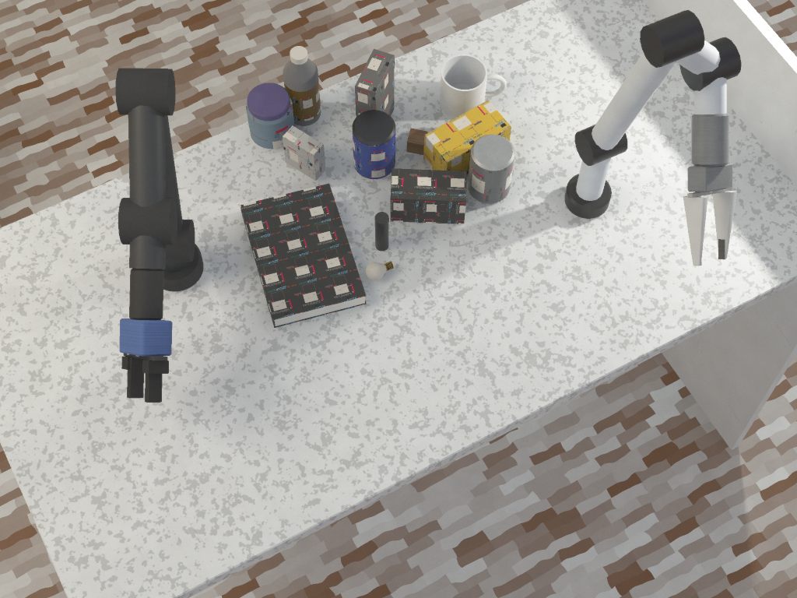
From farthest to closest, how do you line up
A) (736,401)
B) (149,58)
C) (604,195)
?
(149,58), (736,401), (604,195)

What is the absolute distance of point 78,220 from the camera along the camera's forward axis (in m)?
2.24

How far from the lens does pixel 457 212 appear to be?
7.263 feet

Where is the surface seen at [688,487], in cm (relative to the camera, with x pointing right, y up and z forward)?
(65.8, -42.7, 296.2)

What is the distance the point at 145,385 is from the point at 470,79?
2.834 feet

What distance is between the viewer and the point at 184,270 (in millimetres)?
2158

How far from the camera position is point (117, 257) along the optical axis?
2210 millimetres

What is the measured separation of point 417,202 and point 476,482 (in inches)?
38.51

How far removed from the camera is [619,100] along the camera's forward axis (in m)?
1.94

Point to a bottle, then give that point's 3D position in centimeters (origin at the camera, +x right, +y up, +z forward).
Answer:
[303, 86], at (-16.4, 36.5, 224.3)

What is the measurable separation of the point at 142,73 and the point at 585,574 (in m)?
1.56

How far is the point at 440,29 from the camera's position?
3591 millimetres

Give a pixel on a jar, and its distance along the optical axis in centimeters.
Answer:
(269,114), 223.4 centimeters

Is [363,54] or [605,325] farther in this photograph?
[363,54]

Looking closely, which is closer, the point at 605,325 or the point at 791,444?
the point at 605,325

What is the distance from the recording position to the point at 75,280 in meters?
2.19

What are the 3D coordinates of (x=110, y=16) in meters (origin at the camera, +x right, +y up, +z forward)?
(-0.797, 0.780, 3.605)

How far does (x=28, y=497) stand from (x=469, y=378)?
0.71 metres

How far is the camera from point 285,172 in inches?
90.32
